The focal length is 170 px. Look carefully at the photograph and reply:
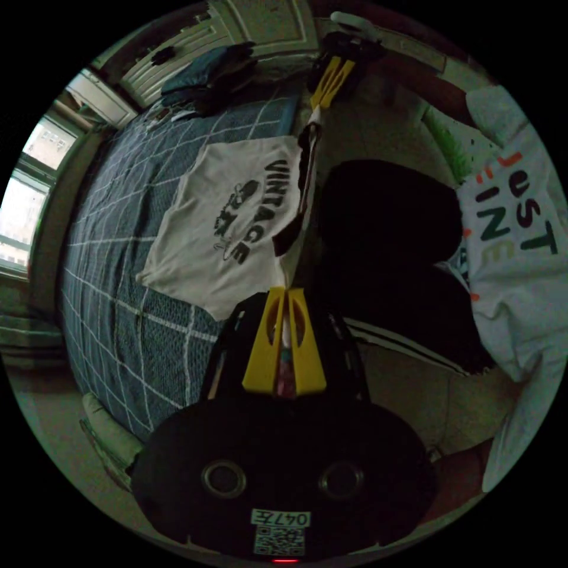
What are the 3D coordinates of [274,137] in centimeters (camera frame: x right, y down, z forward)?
(-3.3, -38.0, 31.9)

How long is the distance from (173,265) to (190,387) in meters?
0.275

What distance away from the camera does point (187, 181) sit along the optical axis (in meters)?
0.361

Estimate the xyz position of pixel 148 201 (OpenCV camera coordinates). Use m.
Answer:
(-0.461, -0.286, 0.392)

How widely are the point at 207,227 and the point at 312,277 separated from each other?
0.249 metres

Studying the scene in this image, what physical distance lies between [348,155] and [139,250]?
2.094 ft

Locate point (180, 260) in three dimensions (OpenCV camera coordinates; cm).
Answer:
(-24.0, -6.0, 32.7)

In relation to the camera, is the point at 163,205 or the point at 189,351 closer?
the point at 189,351

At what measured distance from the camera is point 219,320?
0.293 m

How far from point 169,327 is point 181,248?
0.182 m

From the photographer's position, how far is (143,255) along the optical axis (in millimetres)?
362

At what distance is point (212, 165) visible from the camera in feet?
1.167

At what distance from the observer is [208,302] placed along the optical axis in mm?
298

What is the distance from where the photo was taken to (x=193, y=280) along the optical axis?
31.3 cm

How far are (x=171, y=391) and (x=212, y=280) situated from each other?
0.981ft

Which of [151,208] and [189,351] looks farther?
[151,208]

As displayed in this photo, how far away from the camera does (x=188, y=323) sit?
30.6 cm

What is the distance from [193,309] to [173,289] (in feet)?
0.238

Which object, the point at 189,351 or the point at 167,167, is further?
the point at 167,167

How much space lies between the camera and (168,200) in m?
0.374

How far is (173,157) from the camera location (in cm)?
41.4
